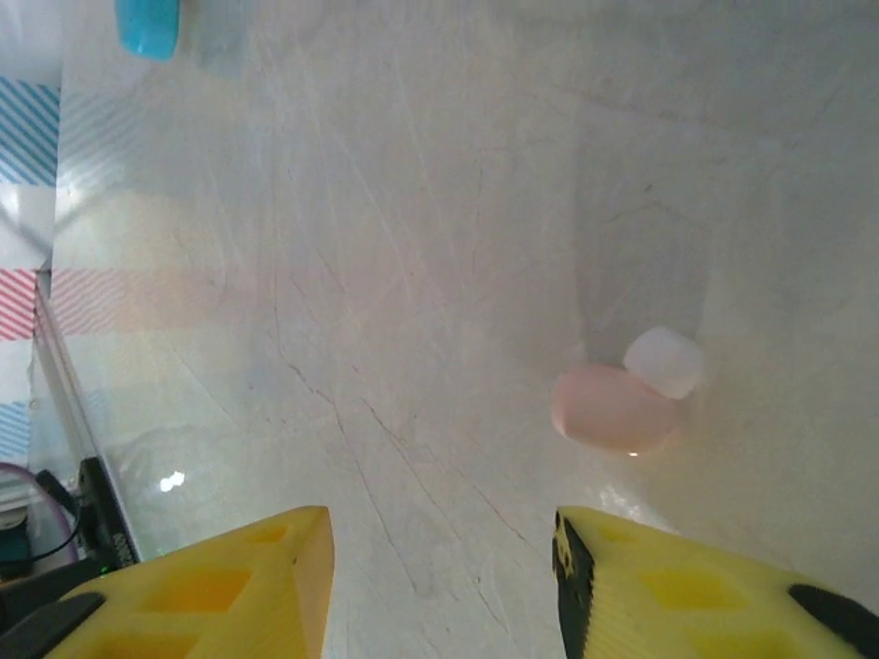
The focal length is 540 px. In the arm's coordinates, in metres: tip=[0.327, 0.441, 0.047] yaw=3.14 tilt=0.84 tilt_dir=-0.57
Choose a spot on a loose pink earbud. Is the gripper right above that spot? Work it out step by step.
Loose pink earbud: at (611, 408)
Going straight down, the gripper lands at: (544, 487)
Offset right in the image ≈ 0.016 m
Offset up in the image ≈ 0.020 m
Image right, in the arm's axes = (cos(yaw), sin(yaw)) = (cos(3.14), sin(3.14)) = (-1.000, 0.002)
Image up, in the arm's axes = (-sin(yaw), cos(yaw)) = (-0.002, -1.000)
Move = offset right · image right + offset up · image up = 0.016 · (-1.000, 0.002) + 0.020 · (-0.002, -1.000) = (-0.016, -0.020) m
New position = tip + move = (0.327, 0.441) + (-0.016, -0.020) = (0.311, 0.421) m
Length of the move = √((-0.016)² + (-0.020)²) = 0.026 m
Lined up (within 0.02 m)? 0.026 ≥ 0.02, so no
